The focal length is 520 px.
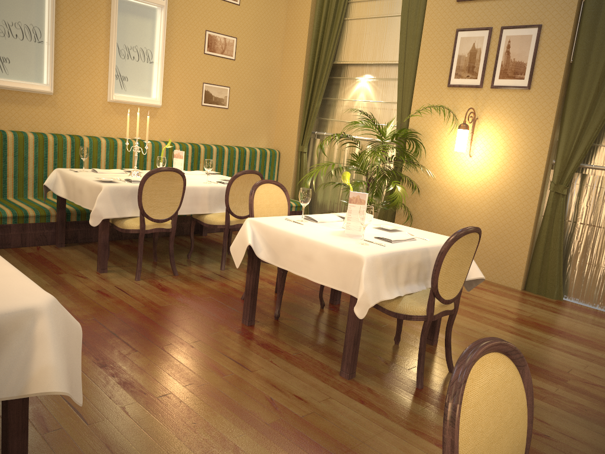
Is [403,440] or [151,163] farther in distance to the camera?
[151,163]

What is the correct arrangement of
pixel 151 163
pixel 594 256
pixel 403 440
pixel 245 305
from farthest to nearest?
pixel 151 163
pixel 594 256
pixel 245 305
pixel 403 440

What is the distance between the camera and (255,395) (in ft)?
8.94

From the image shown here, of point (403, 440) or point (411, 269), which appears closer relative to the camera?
point (403, 440)

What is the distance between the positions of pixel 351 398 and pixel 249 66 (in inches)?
219

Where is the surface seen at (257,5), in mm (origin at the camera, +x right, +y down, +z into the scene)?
(-619, -3031, 7178)

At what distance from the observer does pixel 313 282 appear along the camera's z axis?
4.83 metres

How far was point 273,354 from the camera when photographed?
323cm

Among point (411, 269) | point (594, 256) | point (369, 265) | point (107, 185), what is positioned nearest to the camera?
point (369, 265)

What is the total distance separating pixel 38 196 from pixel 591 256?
5.63 meters

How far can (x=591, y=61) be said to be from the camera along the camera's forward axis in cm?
485

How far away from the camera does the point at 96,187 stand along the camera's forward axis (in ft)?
14.2

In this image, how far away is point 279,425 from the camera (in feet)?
8.14

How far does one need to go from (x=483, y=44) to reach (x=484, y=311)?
9.34ft

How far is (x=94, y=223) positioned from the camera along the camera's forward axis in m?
4.16

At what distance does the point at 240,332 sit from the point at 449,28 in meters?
4.23

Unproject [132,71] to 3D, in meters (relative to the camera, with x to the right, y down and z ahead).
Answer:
(-2.01, -1.84, 6.21)

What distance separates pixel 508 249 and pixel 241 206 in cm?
281

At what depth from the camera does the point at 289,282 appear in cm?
475

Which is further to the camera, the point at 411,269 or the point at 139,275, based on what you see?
the point at 139,275

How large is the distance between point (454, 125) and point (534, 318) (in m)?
2.34

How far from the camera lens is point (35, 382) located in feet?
5.04

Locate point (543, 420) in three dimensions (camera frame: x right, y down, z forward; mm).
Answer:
(1292, 1036, 2813)
